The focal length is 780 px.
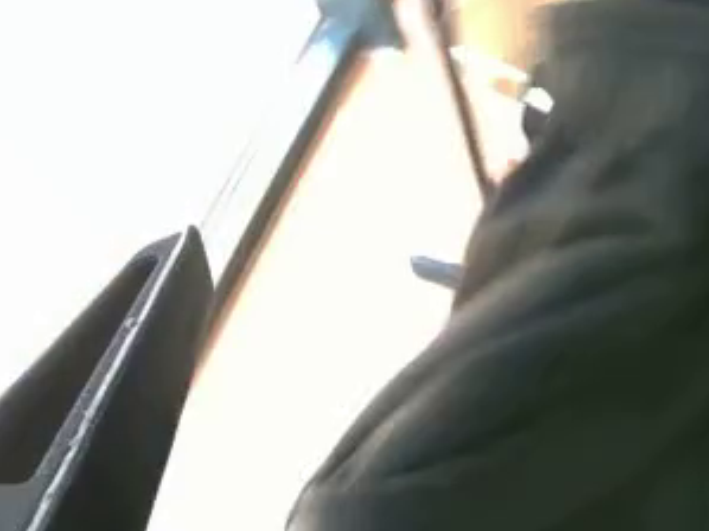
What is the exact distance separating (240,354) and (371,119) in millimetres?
547

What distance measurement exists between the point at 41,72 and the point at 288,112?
52.7 centimetres

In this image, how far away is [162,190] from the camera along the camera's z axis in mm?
1483

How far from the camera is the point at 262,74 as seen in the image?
158.3 cm

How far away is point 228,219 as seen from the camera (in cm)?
155.7

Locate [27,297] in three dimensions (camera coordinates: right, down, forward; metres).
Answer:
(-0.536, 0.054, 1.330)

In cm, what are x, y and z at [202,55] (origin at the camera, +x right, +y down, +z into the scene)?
(-27.5, -38.7, 146.3)

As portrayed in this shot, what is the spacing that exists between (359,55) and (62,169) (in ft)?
2.24

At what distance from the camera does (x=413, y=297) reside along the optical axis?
140.5 centimetres

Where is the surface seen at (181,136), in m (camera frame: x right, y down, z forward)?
(-0.318, -0.240, 1.481)

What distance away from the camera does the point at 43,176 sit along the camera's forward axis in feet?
4.21

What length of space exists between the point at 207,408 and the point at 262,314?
20.1 cm

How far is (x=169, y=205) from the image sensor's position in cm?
150.6

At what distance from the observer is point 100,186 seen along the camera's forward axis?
1.38 m

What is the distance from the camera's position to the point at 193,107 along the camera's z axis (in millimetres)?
1485

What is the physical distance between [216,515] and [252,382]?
0.788 ft

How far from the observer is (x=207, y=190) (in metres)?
1.57
